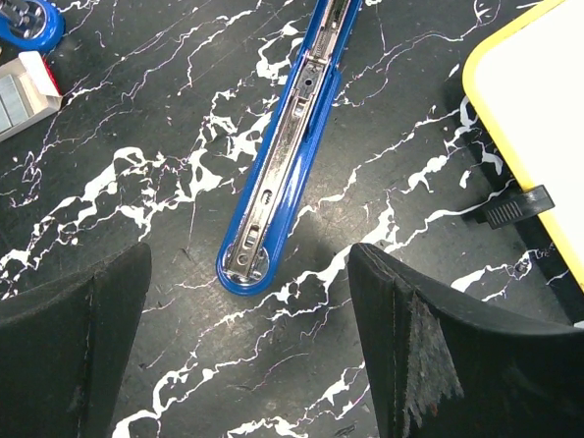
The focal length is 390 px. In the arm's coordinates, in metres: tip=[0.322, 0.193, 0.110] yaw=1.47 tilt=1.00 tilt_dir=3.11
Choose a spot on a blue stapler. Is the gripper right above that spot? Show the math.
Blue stapler: at (0, 8)
Going straight down, the gripper lands at: (268, 250)
Offset right in the picture ≈ -0.175 m
Offset up in the picture ≈ 0.157 m
Picture right, in the arm's axes = (cos(yaw), sin(yaw)) = (cos(1.47), sin(1.47)) = (0.101, 0.995)
Picture up, in the arm's axes = (-sin(yaw), cos(yaw)) = (-0.995, 0.101)
Move = offset right · picture right + offset up · picture up = -0.175 · (0.101, 0.995) + 0.157 · (-0.995, 0.101) = (-0.174, -0.158) m
Target = tip + move = (0.322, 0.193) + (-0.174, -0.158) = (0.148, 0.035) m
Length of the move = √((-0.174)² + (-0.158)²) = 0.235 m
Lined up (within 0.02 m)? 0.235 ≥ 0.02, so no
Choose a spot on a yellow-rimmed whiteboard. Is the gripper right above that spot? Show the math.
Yellow-rimmed whiteboard: at (523, 74)
Going straight down, the gripper lands at: (268, 250)
Offset right in the picture ≈ 0.136 m
Offset up in the picture ≈ 0.089 m
Picture right, in the arm's axes = (cos(yaw), sin(yaw)) = (cos(1.47), sin(1.47)) = (0.101, 0.995)
Picture up, in the arm's axes = (-sin(yaw), cos(yaw)) = (-0.995, 0.101)
Move = offset right · picture right + offset up · picture up = 0.136 · (0.101, 0.995) + 0.089 · (-0.995, 0.101) = (-0.075, 0.144) m
Target = tip + move = (0.322, 0.193) + (-0.075, 0.144) = (0.247, 0.337) m
Length of the move = √((-0.075)² + 0.144²) = 0.162 m
Lined up (within 0.02 m)? 0.162 ≥ 0.02, so no
